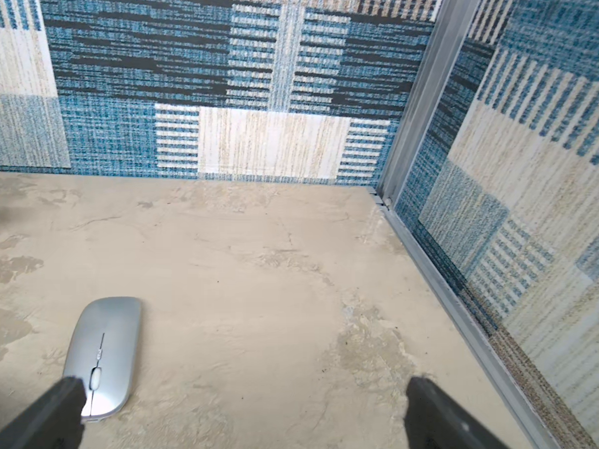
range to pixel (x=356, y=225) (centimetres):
52.9
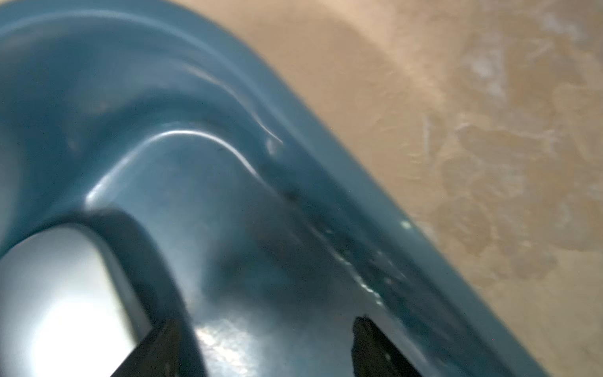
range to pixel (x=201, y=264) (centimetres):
11.6
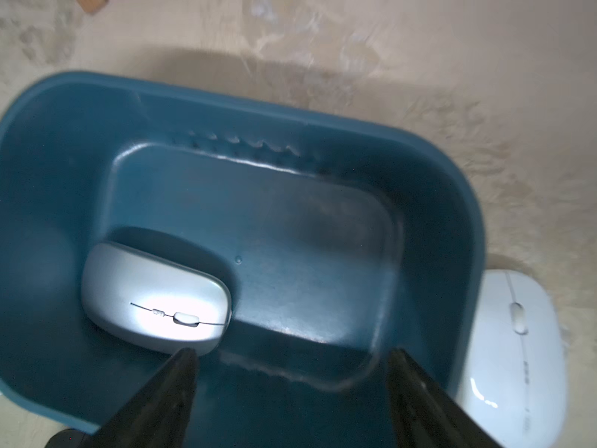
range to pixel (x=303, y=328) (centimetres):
18.1
